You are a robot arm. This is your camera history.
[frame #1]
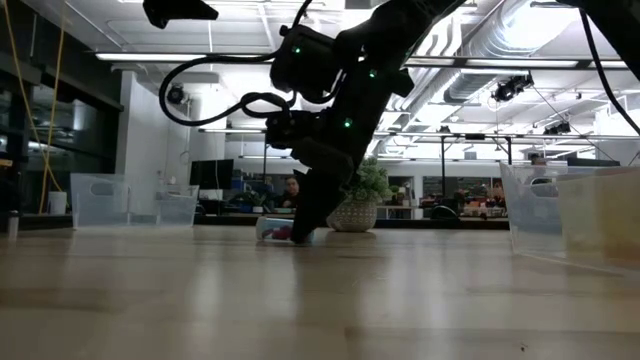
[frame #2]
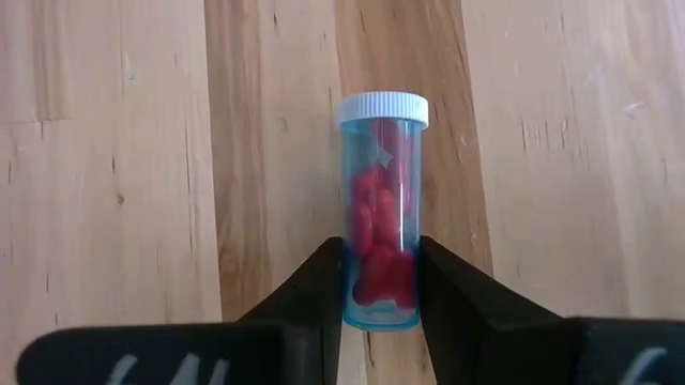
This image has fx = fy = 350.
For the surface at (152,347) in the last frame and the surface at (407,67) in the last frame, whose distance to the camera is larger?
The surface at (407,67) in the last frame.
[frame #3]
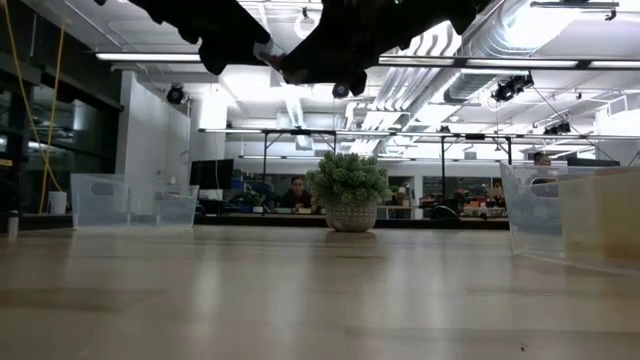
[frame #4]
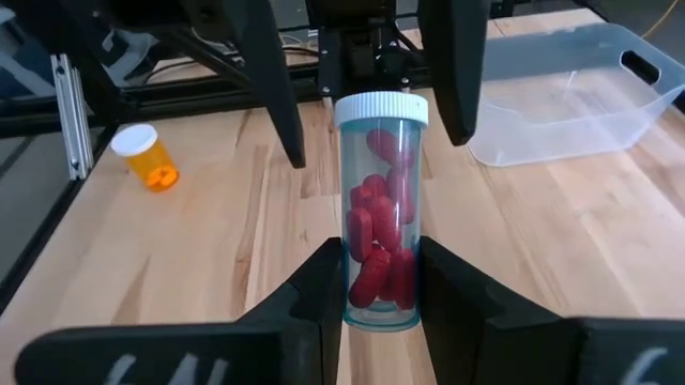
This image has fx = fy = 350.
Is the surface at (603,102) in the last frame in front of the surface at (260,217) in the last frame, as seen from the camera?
No.
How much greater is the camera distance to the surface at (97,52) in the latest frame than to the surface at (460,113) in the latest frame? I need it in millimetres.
About 331 millimeters.
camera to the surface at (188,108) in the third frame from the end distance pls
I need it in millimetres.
About 107 millimeters.
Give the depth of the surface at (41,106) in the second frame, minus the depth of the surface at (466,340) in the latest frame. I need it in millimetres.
41 millimeters.
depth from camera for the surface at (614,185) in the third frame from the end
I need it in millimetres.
About 109 millimeters.
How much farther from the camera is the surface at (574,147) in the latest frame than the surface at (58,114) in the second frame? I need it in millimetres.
246 millimeters.
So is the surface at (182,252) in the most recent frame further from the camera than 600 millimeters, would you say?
No.
